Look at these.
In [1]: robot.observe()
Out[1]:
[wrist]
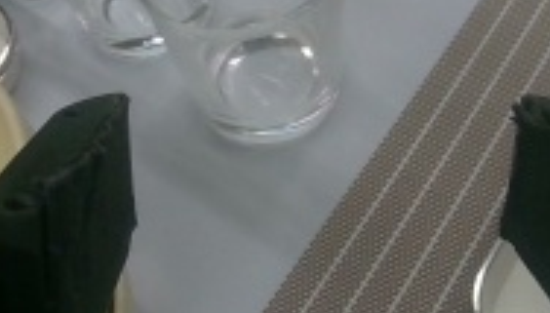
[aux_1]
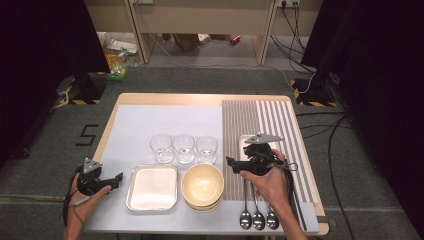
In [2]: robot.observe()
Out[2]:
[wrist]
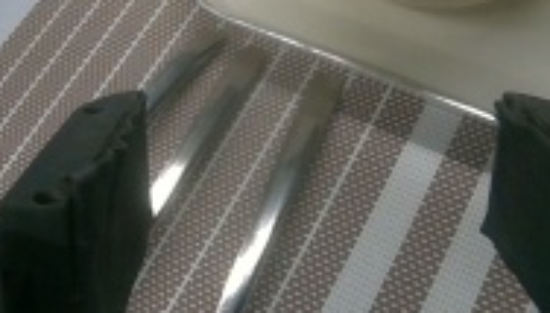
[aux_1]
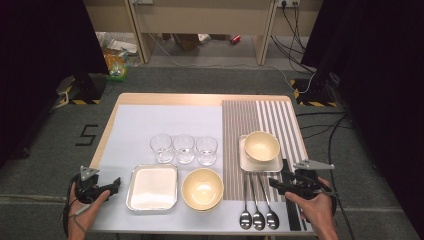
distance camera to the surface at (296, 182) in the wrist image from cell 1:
26 centimetres
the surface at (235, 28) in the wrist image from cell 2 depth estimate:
22 centimetres
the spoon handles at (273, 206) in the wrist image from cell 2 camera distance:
19 centimetres
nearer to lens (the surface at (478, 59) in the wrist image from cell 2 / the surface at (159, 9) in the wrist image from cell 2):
the surface at (478, 59) in the wrist image from cell 2
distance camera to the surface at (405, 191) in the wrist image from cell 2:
18 centimetres
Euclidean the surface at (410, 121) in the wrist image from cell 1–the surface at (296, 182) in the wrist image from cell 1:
5 centimetres
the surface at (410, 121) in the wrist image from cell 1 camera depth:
27 centimetres
